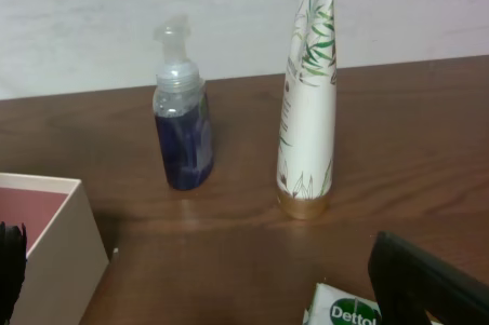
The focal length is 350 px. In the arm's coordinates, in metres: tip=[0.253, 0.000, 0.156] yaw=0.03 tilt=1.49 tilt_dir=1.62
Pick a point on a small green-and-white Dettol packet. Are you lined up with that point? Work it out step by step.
Small green-and-white Dettol packet: at (340, 308)
Where the gripper would land if lowered vertically: below the image
Error right in the image ≈ 0.069 m
Error up in the image ≈ 0.069 m
Image right, in the arm's axes = (cos(yaw), sin(yaw)) = (cos(0.03), sin(0.03)) = (1.000, 0.030)
Image up, in the arm's axes = (-sin(yaw), cos(yaw)) = (-0.030, 1.000)
Move = error right · image right + error up · image up = 0.069 · (1.000, 0.030) + 0.069 · (-0.030, 1.000) = (0.067, 0.071) m
Target = tip + move = (0.253, 0.000) + (0.067, 0.071) = (0.320, 0.071) m
Distance to move = √(0.067² + 0.071²) = 0.098 m
Lined up (within 0.02 m)? 0.098 ≥ 0.02, so no
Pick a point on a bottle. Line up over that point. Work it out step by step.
Bottle: at (181, 104)
Where the gripper would land if lowered vertically: below the image
Error right in the image ≈ -0.025 m
Error up in the image ≈ 0.230 m
Image right, in the arm's axes = (cos(yaw), sin(yaw)) = (cos(0.03), sin(0.03)) = (1.000, 0.030)
Image up, in the arm's axes = (-sin(yaw), cos(yaw)) = (-0.030, 1.000)
Move = error right · image right + error up · image up = -0.025 · (1.000, 0.030) + 0.230 · (-0.030, 1.000) = (-0.032, 0.229) m
Target = tip + move = (0.253, 0.000) + (-0.032, 0.229) = (0.221, 0.229) m
Distance to move = √((-0.032)² + 0.229²) = 0.231 m
Lined up before the move (within 0.02 m)? 0.231 ≥ 0.02, so no
